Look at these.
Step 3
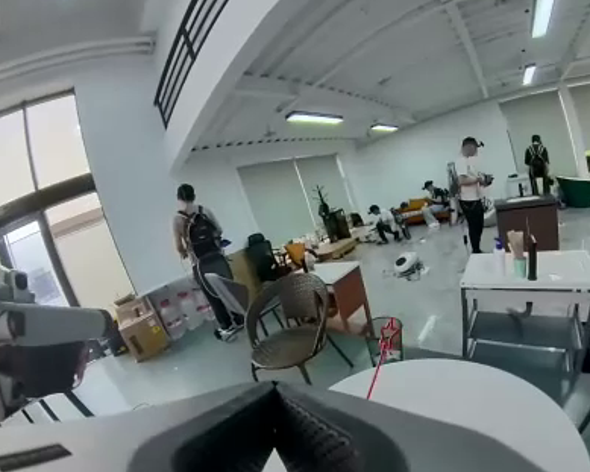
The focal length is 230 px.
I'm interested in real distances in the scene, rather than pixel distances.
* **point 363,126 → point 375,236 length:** 2.71 metres
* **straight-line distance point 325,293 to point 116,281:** 3.54 metres
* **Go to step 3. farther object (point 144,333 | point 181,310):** point 181,310
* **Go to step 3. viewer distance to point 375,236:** 5.77 metres
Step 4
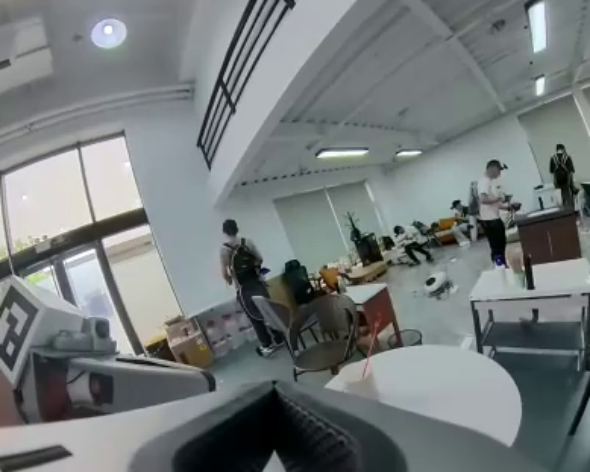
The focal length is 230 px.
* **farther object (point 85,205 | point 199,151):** point 199,151
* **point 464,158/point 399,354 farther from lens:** point 464,158
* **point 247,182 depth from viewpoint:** 4.61 metres
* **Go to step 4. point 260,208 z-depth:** 4.71 metres
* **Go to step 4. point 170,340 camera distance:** 2.87 metres
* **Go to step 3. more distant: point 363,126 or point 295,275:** point 363,126
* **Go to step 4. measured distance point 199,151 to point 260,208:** 1.69 metres
